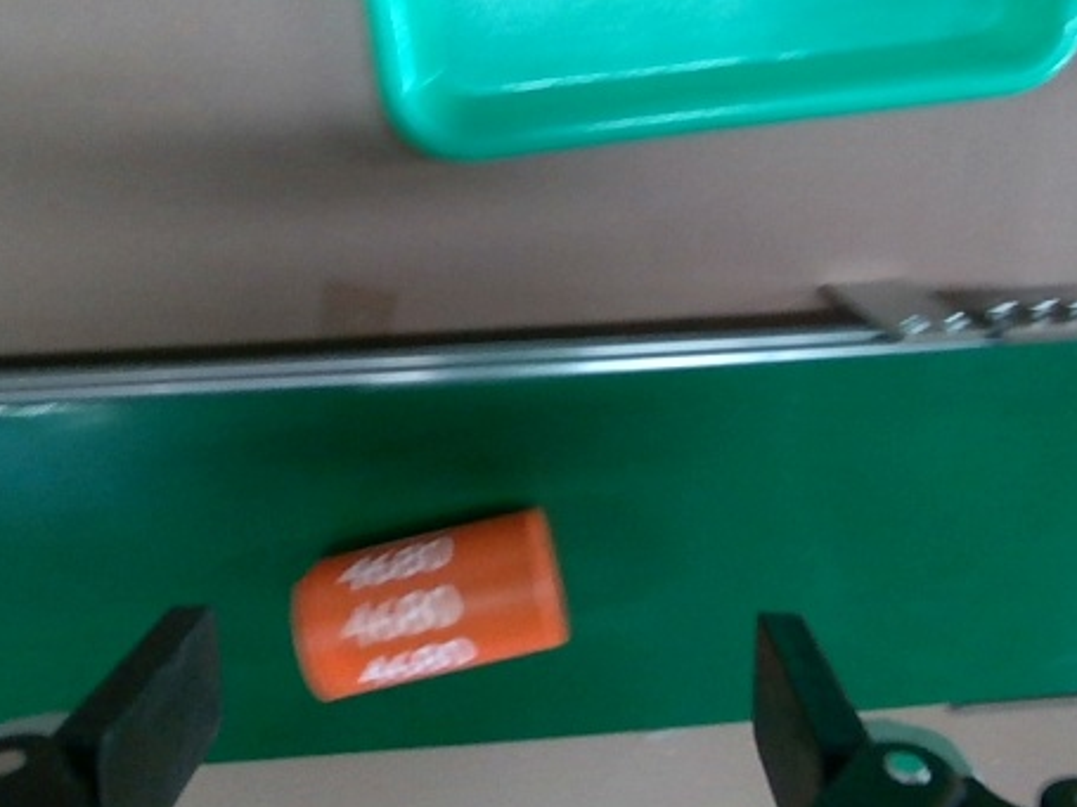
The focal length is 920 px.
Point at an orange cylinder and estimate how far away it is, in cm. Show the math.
Location: (434, 599)
Endpoints: (294, 637), (559, 574)
Size in the image = √((559 - 294)² + (637 - 574)²) = 272 px
Real size ≈ 8.8 cm
Depth = focal length × real size / size in the image = 920 × 8.8 / 272 = 29.8 cm
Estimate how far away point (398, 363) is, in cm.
30.7
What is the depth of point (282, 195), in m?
0.347
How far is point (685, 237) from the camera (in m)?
0.361
